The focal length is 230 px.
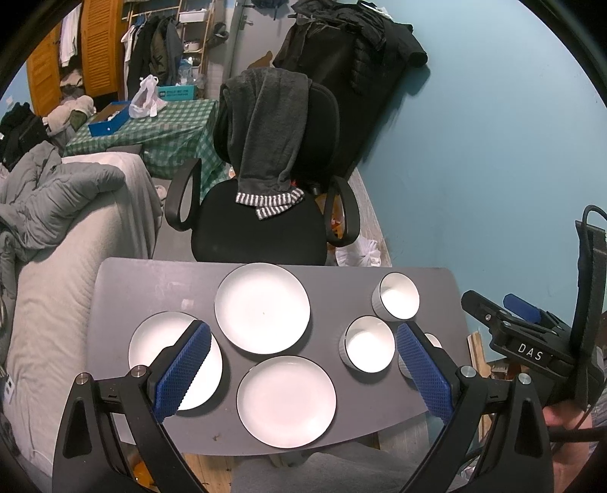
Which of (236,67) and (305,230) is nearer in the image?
(305,230)

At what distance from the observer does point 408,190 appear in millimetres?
839

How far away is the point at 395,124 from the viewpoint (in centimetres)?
85.1

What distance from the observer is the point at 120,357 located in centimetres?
29.8

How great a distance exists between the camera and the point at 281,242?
784 mm

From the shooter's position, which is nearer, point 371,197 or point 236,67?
point 371,197

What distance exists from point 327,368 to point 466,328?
45.8 centimetres

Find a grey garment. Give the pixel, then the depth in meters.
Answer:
(265, 132), 0.716 meters

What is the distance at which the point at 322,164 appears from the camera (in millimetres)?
821

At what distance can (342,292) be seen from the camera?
49.5cm

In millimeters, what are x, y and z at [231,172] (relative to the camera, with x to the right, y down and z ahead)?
(-401, -467, 1201)

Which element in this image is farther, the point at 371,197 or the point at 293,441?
the point at 371,197

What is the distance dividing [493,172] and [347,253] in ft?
2.269

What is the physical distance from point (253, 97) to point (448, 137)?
661mm

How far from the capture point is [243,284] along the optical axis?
425 mm

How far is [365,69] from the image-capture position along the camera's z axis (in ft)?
2.164

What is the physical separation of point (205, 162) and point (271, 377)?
1306mm

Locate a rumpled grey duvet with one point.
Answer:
[57, 197]

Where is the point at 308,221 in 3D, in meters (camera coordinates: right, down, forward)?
(0.019, -0.127, 0.854)

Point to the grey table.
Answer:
(159, 288)
